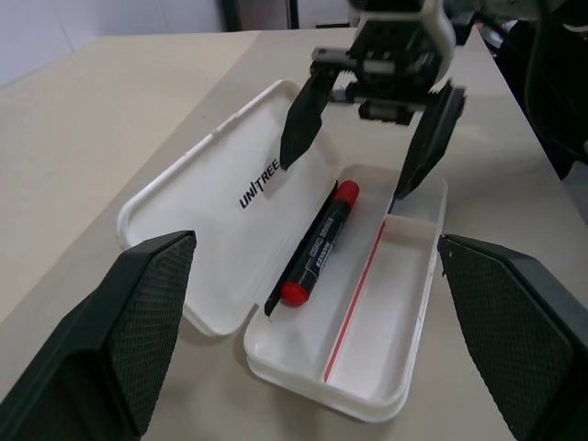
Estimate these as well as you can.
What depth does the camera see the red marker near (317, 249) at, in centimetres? 24.5
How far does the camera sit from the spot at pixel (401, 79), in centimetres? 22.0
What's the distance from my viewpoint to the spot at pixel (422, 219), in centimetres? 27.6
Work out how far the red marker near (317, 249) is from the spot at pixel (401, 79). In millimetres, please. 120
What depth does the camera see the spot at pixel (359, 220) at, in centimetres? 28.2
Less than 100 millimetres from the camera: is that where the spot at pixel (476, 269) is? yes
